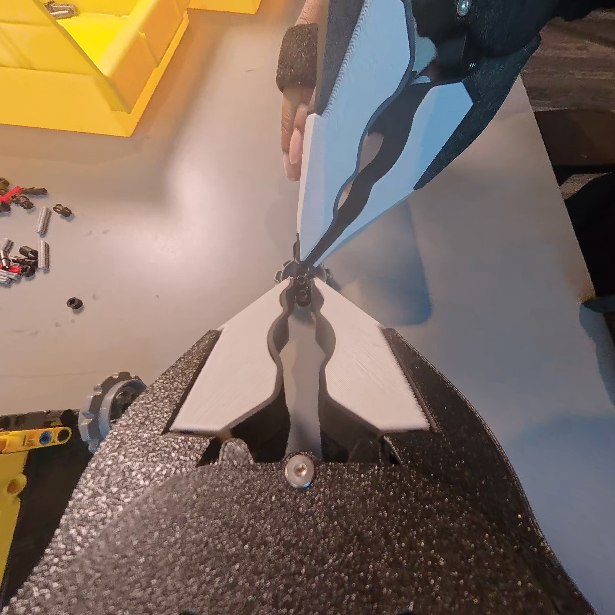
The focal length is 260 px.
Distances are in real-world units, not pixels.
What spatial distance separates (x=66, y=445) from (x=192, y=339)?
0.076 metres

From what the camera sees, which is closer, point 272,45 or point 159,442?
point 159,442

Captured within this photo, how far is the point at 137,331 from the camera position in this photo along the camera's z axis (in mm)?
170

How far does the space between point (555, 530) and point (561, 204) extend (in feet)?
0.745

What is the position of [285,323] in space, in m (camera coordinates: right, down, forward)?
(-0.009, 0.006, 0.104)

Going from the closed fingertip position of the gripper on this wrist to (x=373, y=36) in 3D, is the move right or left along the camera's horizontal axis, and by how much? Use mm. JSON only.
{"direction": "right", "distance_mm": 23}

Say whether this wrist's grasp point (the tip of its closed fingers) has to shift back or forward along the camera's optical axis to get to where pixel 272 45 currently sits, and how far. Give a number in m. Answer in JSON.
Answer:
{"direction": "forward", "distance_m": 0.131}

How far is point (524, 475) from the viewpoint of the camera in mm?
143

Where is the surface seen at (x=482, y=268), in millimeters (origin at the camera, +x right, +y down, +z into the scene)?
(128, -28, 189)

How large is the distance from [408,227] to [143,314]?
0.665ft

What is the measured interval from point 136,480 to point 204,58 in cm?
38.0

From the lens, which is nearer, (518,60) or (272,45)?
(518,60)

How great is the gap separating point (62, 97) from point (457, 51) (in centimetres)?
27.6

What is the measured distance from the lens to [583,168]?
1.033 feet

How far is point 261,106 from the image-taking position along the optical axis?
0.817ft

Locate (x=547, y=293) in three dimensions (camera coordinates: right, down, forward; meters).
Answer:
(0.169, -0.010, 0.182)

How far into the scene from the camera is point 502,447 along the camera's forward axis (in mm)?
148

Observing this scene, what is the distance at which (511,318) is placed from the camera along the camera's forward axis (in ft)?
0.575

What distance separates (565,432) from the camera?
0.151 metres

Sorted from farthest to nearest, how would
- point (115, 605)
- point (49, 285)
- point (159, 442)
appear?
point (49, 285) > point (159, 442) > point (115, 605)

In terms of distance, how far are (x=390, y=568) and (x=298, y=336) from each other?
0.436ft

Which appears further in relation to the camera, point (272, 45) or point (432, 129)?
point (272, 45)

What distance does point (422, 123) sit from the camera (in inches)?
4.44

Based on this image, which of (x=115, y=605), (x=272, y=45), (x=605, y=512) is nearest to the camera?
(x=115, y=605)

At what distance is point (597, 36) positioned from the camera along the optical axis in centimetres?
150.8

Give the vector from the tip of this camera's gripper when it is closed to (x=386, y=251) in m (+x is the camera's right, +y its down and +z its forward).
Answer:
(0.059, -0.027, 0.041)

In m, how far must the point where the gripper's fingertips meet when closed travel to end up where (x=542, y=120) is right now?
0.416
